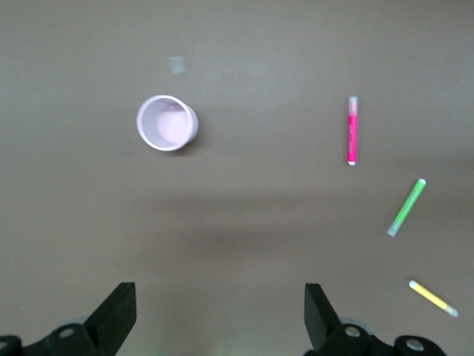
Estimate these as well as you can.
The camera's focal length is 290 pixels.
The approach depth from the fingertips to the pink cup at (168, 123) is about 40.5 centimetres.
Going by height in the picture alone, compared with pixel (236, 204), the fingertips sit lower.
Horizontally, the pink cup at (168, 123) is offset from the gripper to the left.
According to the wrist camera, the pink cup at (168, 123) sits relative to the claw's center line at 13.9 centimetres up.
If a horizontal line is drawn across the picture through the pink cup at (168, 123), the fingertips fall below it.
